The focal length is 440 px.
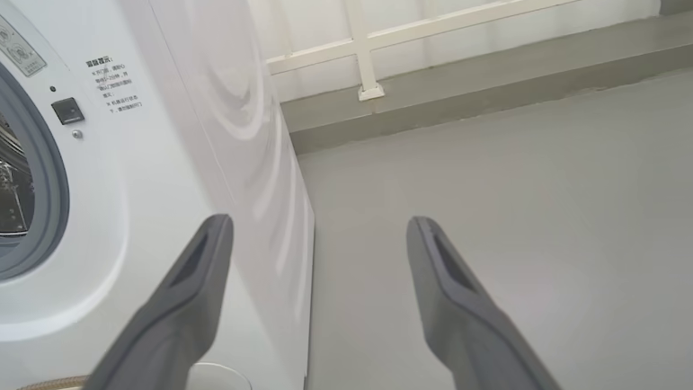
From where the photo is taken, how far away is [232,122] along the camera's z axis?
1.706 ft

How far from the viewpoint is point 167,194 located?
1.330 ft

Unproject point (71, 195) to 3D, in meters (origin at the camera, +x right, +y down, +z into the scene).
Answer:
(-0.283, 0.000, 0.428)

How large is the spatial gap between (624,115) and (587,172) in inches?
9.90

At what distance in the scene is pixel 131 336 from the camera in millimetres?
72

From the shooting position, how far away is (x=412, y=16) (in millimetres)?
1264

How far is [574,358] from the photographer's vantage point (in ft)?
1.97

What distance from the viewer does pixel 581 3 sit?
4.303 feet

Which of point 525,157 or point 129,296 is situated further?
point 525,157

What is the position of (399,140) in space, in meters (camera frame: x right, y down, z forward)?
(0.137, -0.148, 1.211)

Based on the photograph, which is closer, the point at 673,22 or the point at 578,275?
the point at 578,275

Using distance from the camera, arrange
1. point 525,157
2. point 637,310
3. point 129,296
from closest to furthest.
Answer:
point 129,296, point 637,310, point 525,157

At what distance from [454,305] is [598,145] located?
3.436ft

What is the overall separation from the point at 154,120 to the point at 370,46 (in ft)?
3.24

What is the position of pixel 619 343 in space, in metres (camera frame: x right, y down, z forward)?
(0.354, 0.194, 0.605)

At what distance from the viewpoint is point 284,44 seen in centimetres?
130.3

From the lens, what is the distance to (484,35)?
137.0 cm

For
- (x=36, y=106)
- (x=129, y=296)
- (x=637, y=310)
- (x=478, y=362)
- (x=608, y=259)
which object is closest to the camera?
(x=478, y=362)

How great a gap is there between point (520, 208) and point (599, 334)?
30.2cm

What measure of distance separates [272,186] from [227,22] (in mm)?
238

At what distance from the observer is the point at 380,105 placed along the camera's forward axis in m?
1.26

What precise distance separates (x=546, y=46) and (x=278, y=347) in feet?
3.98

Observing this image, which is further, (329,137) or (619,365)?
(329,137)
